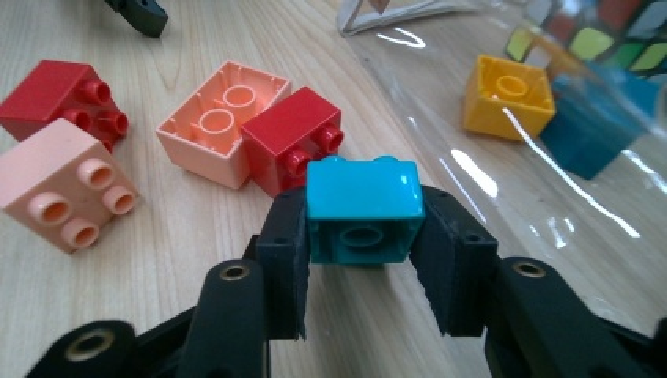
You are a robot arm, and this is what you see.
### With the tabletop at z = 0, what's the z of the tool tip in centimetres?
2.1 centimetres

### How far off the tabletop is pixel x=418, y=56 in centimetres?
0.0 centimetres

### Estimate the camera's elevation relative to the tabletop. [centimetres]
11.7 centimetres

